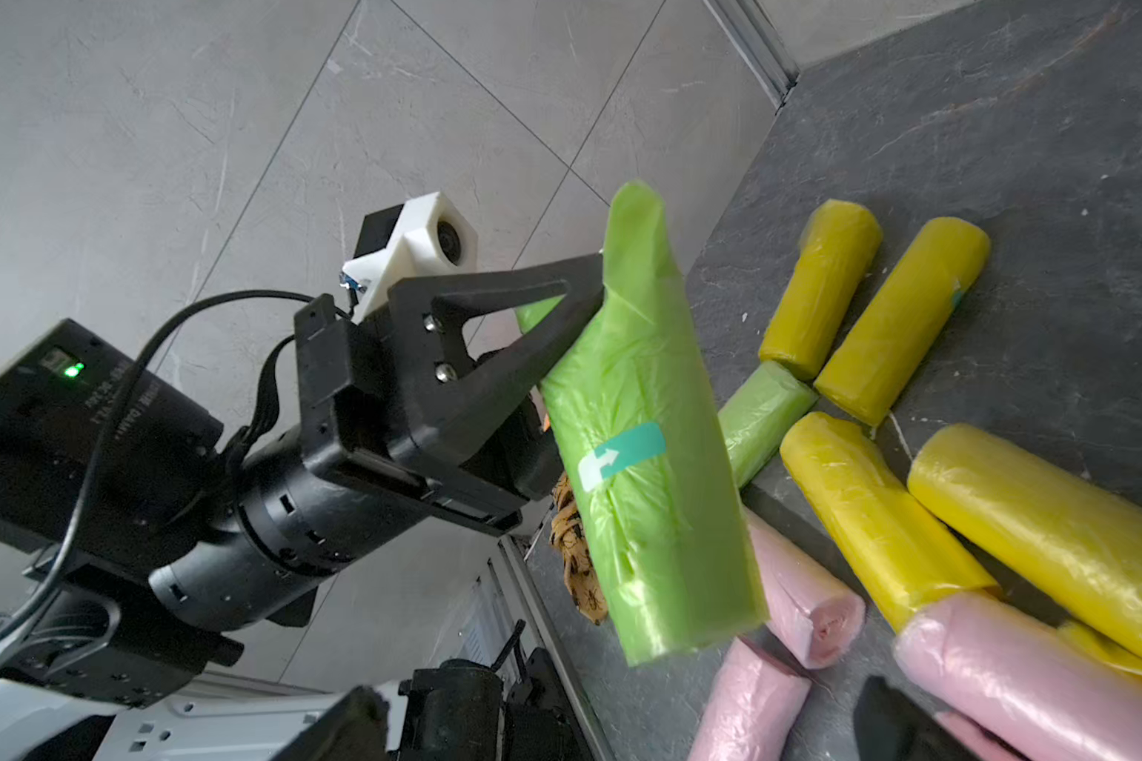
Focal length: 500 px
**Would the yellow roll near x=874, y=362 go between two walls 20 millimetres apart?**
No

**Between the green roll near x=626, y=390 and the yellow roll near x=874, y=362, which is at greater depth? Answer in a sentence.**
Of the two, the green roll near x=626, y=390 and the yellow roll near x=874, y=362, the farther is the yellow roll.

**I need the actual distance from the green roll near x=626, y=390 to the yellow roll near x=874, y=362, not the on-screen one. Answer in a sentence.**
The direct distance between the green roll near x=626, y=390 and the yellow roll near x=874, y=362 works out to 10.0 inches.

